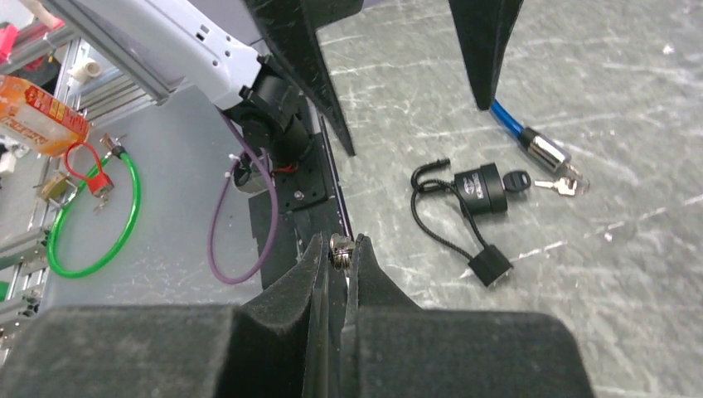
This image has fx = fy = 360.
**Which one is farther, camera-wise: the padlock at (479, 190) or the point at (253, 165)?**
point at (253, 165)

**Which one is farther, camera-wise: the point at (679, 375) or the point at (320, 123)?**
point at (320, 123)

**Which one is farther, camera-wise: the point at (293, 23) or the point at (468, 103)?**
point at (468, 103)

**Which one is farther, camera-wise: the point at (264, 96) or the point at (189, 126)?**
point at (189, 126)

